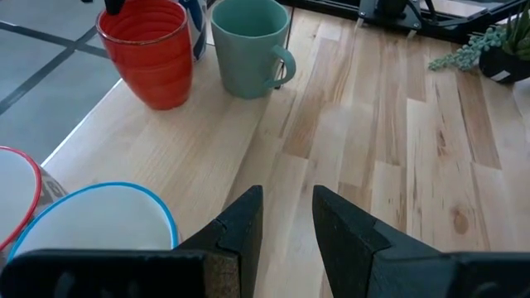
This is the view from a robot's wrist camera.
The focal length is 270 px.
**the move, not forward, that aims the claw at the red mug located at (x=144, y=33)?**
Left: 15.1 centimeters; up: 7.8 centimeters

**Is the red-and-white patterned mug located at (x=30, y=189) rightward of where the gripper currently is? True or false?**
False

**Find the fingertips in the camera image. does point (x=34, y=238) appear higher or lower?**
Lower

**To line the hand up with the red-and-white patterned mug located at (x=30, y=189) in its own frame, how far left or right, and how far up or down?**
Left: 15.1 centimeters; down: 2.0 centimeters

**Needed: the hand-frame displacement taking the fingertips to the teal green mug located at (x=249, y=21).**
Left: 3.3 centimeters; up: 9.5 centimeters; forward: 27.4 centimeters

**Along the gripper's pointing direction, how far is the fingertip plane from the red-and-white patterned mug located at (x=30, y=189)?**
About 4.4 centimeters

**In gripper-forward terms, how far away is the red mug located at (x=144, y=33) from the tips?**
About 23.4 centimeters

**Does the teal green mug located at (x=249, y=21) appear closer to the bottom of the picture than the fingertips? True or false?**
False

